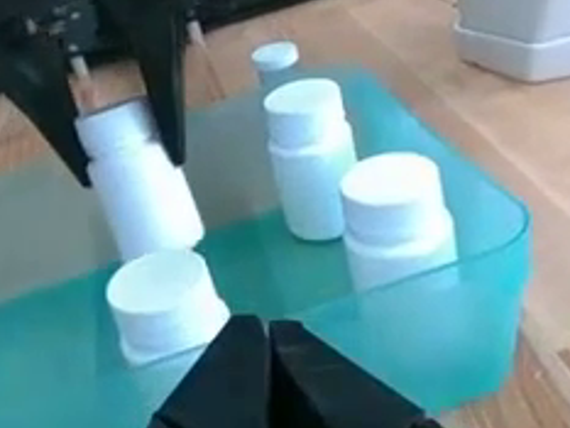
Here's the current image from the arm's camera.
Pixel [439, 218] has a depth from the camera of 29.5 centimeters.
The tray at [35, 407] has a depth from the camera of 24.1 centimeters.
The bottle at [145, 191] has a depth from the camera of 34.4 centimeters.
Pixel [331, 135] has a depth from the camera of 37.5 centimeters.
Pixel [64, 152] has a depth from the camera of 34.7 centimeters.
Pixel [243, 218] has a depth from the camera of 43.5 centimeters.
